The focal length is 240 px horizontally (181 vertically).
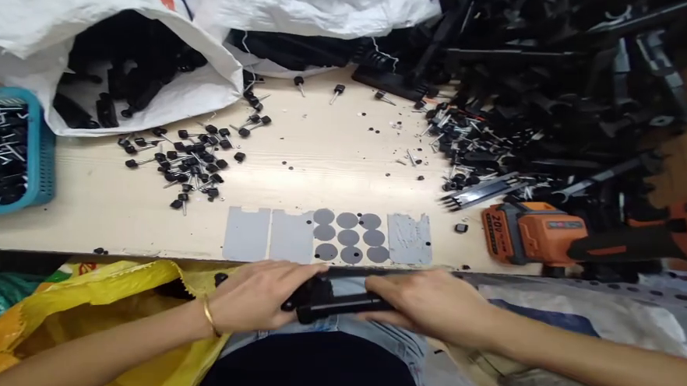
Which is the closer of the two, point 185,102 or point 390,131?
point 185,102

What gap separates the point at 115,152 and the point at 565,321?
985mm

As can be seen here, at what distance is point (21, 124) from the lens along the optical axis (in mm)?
265

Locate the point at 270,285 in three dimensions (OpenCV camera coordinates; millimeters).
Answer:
(-70, 117, 218)

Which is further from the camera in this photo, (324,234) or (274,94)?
(274,94)

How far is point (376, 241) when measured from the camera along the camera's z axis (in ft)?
1.291

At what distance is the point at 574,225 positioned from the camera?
14.85 inches

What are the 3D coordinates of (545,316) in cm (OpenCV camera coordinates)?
(44.3, 37.4, 65.2)

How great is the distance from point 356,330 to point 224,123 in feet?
1.507

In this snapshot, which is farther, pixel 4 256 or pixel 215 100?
pixel 4 256

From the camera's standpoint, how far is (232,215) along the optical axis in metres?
0.353

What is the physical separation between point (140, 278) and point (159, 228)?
10.5 centimetres

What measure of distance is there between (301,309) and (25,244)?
45.5cm

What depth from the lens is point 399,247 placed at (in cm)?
40.0

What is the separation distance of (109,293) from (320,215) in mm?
345

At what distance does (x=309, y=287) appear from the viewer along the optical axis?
0.243 meters

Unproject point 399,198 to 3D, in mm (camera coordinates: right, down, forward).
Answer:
(84, 13, 421)

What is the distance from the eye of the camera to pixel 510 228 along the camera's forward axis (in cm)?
39.9

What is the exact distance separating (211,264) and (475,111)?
0.556 m

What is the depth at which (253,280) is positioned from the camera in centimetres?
21.8

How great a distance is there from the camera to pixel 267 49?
1.368 ft
